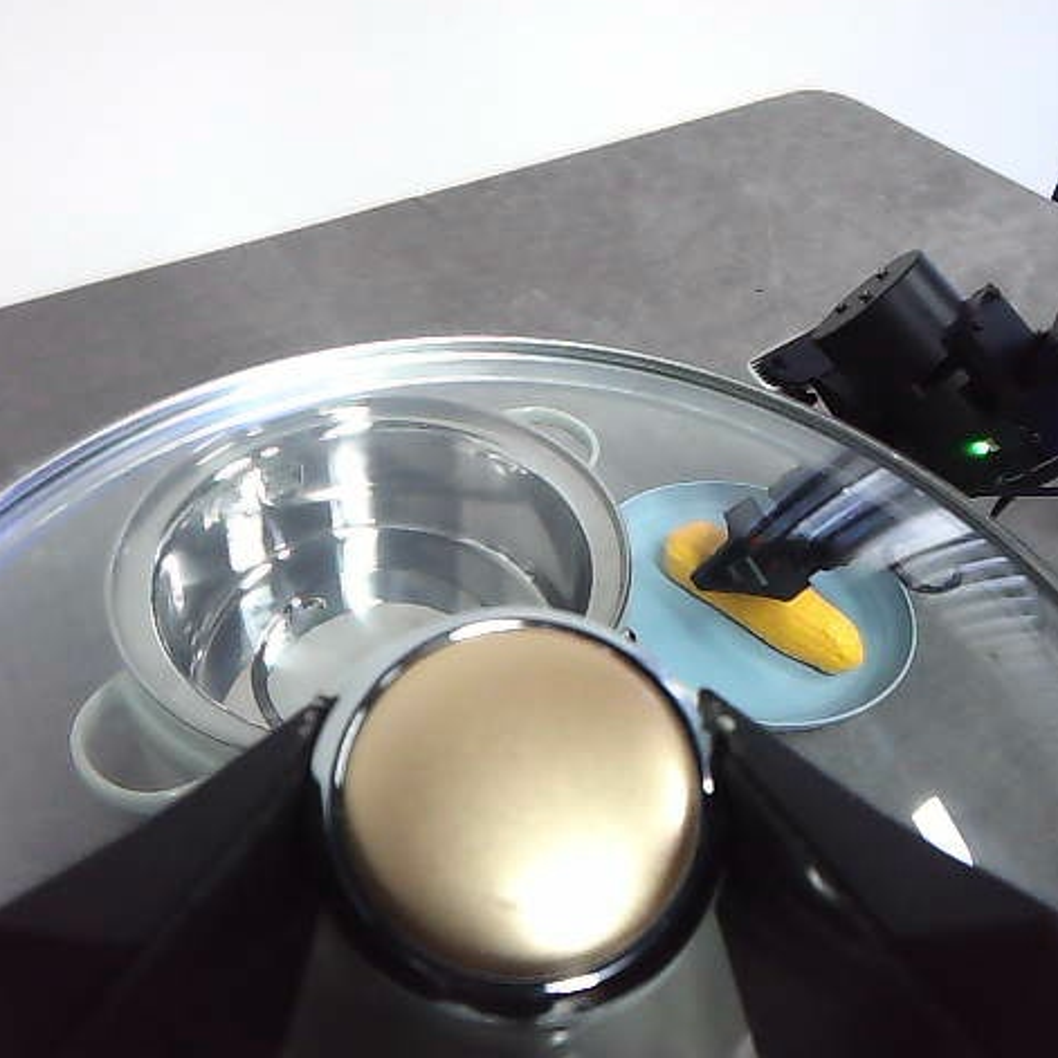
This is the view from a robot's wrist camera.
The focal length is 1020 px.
distance camera the knob
In centimetres, please. Answer in JSON. Answer: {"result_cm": 9.8}
Looking at the picture, what's the actual width of the knob? In centimetres, please. Answer in JSON. Answer: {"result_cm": 3.9}
